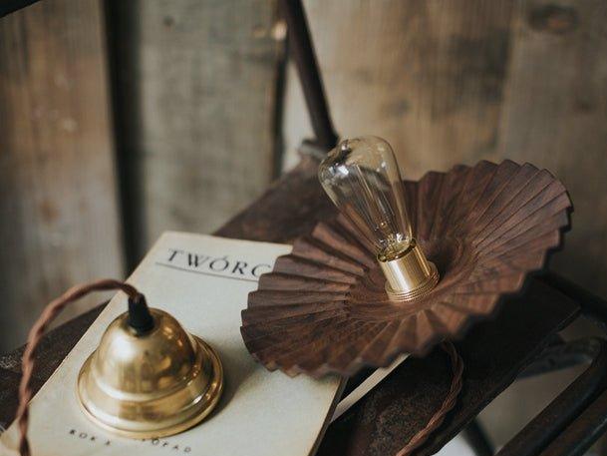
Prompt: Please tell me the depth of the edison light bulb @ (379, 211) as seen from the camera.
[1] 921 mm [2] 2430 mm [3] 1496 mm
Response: 1

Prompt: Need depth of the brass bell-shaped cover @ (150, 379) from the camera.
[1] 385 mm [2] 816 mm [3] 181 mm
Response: 2

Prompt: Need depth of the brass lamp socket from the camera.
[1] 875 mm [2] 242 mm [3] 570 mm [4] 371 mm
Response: 1

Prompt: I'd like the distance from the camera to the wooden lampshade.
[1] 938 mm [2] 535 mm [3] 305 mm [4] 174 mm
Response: 1

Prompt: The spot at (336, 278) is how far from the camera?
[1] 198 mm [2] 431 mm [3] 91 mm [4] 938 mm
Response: 4

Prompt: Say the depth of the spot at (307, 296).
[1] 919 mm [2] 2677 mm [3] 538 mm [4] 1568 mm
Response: 1

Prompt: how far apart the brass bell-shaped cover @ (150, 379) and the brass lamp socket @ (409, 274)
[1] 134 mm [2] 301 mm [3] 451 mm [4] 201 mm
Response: 4

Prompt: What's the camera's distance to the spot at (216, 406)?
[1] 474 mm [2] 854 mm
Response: 2

